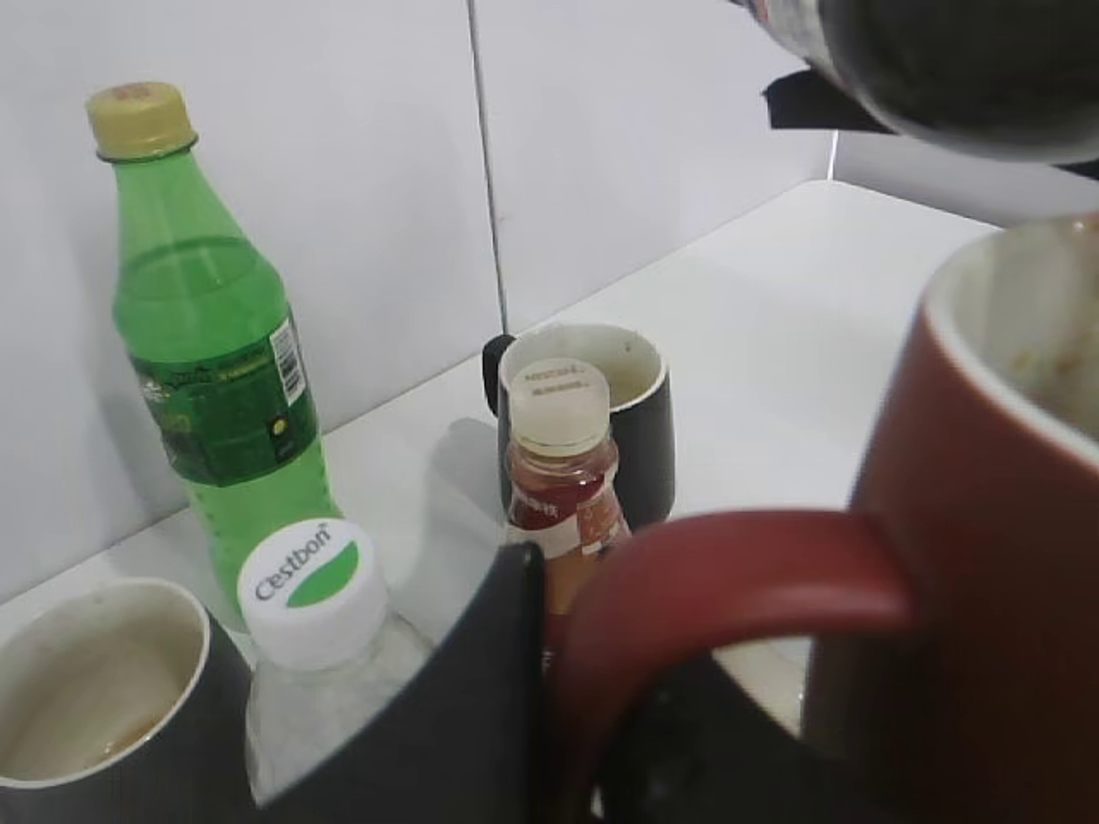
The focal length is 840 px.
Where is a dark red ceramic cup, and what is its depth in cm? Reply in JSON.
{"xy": [945, 593], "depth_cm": 7.2}
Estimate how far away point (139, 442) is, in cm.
43.5
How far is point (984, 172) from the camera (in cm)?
74.5
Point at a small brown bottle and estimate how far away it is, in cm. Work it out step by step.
Pixel: (562, 454)
Opposite edges: (509, 512), (618, 498)
Size in pixels = √((618 − 509)² + (512 − 498)²) = 110 px
Real size ≈ 3.8 cm
Depth = focal length × real size / size in pixels = 840 × 3.8 / 110 = 29.0 cm
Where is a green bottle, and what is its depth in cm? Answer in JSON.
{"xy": [203, 321], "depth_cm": 30.5}
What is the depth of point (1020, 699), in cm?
6.8
